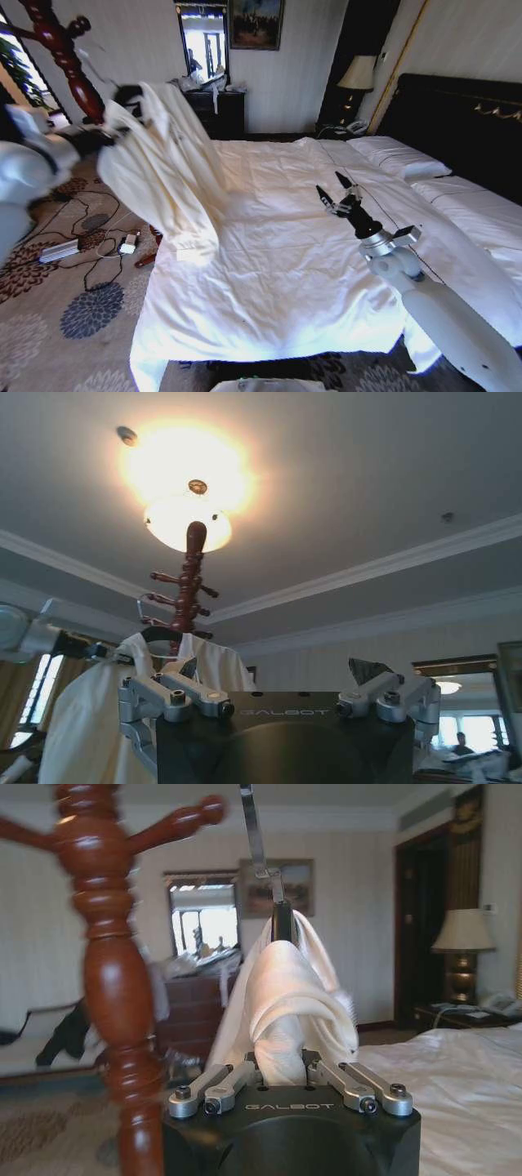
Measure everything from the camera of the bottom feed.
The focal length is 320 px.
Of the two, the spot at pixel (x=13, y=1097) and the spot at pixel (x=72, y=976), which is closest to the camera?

The spot at pixel (x=13, y=1097)

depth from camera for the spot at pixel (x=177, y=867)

3.21 metres

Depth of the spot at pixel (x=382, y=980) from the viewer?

3.83 metres

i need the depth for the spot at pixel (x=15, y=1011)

3.12 metres

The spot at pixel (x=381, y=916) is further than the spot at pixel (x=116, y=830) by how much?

3.37 metres

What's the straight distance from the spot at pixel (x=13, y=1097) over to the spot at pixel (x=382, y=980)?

3.85 metres

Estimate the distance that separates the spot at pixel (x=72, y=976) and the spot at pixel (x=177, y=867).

1.50 metres

